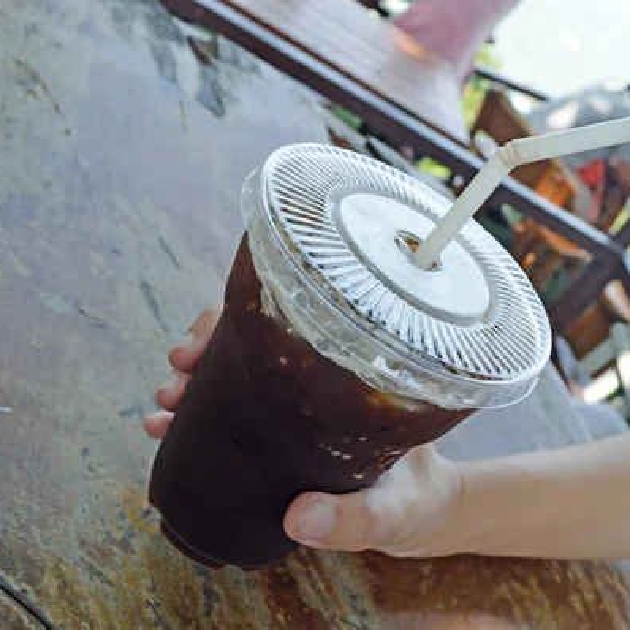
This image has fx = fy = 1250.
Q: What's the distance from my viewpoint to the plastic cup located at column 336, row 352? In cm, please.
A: 33.8 centimetres
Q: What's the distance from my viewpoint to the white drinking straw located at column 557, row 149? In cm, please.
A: 34.7 centimetres
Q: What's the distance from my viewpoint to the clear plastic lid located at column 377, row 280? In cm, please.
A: 33.8 centimetres
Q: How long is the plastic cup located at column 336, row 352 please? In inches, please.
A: 4.9 inches
